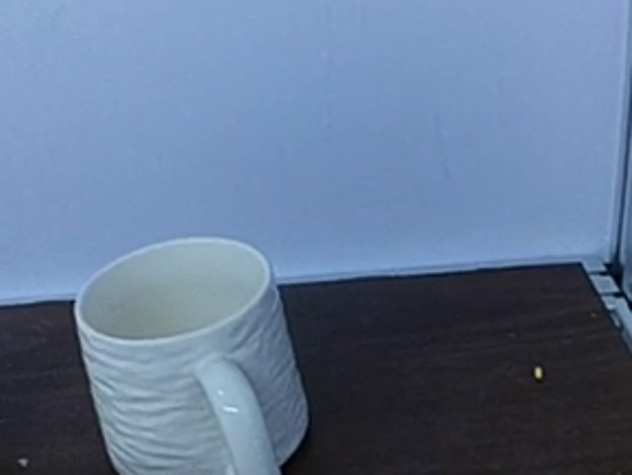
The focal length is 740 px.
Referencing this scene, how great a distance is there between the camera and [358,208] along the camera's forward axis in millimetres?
495

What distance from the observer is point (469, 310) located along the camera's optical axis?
1.436ft

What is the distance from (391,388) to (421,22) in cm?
22.3

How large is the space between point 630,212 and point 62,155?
0.389 meters

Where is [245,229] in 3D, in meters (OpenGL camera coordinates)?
(-0.048, 0.005, -0.505)

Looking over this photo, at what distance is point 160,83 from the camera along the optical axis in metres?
0.467

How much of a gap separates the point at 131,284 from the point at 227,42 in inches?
7.14

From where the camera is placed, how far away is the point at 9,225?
510mm

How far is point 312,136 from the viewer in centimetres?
47.7

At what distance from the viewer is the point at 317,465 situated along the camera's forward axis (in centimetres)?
33.4

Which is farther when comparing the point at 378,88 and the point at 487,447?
the point at 378,88

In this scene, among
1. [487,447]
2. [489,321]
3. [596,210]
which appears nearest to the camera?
[487,447]

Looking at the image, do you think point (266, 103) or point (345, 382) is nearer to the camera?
point (345, 382)

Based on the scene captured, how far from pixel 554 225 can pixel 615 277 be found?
0.188 ft

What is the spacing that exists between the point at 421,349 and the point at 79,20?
298 millimetres

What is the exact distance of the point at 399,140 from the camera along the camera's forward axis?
47.5 cm

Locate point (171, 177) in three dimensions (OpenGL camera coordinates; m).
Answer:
(-0.098, 0.040, -0.491)

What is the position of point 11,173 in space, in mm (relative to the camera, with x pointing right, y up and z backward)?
(-216, 46, -494)

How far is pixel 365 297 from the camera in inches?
18.28

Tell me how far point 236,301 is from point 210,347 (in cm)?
6.3

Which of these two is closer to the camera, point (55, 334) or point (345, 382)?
point (345, 382)

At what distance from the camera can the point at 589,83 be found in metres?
0.452

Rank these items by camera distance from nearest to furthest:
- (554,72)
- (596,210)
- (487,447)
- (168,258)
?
(487,447) → (168,258) → (554,72) → (596,210)
